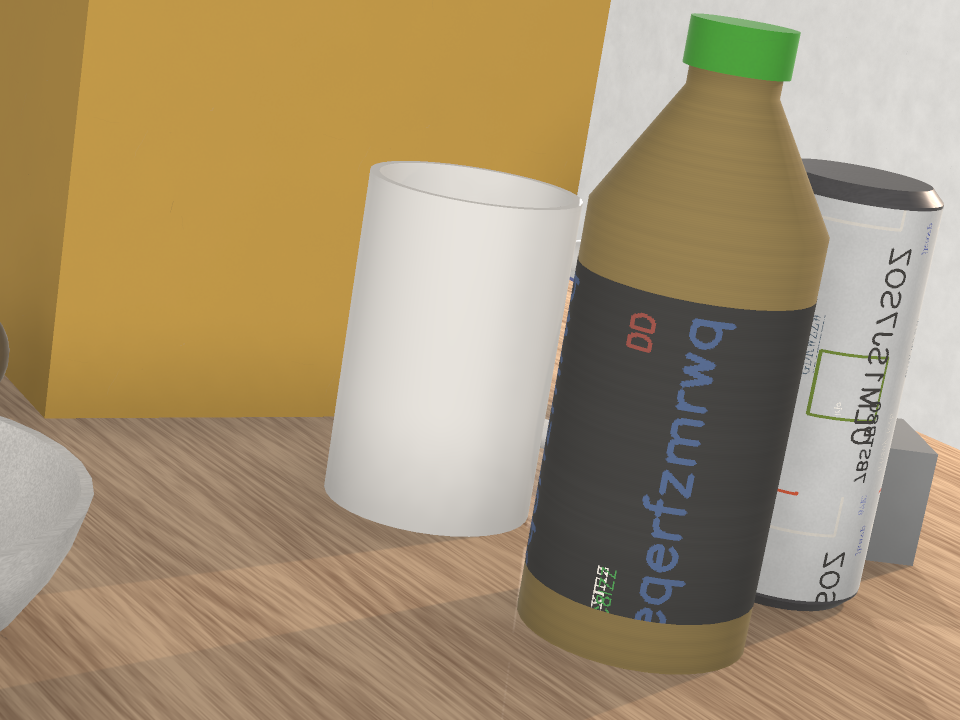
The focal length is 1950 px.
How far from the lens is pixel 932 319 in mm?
4254

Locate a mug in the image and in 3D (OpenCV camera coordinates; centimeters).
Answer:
(451, 347), at (-0.9, -0.4, 60.4)

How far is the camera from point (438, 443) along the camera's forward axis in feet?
2.008

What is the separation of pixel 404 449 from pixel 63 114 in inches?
6.52

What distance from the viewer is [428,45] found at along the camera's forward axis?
69.8cm

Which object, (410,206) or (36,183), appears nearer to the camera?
(410,206)

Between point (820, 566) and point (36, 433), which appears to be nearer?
point (36, 433)

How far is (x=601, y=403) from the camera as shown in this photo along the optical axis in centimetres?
53.0

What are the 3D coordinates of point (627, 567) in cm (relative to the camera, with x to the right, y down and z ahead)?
(4.0, 5.7, 53.3)

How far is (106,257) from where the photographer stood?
0.663m

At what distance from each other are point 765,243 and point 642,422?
0.190 feet

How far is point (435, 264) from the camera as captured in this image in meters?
0.599

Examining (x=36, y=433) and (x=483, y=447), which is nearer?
(x=36, y=433)

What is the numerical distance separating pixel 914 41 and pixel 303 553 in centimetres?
393.4

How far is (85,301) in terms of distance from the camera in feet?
2.180

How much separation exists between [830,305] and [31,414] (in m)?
0.277

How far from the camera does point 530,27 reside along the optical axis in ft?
2.350

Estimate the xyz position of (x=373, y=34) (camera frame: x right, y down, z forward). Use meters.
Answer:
(-0.037, -0.115, 0.687)
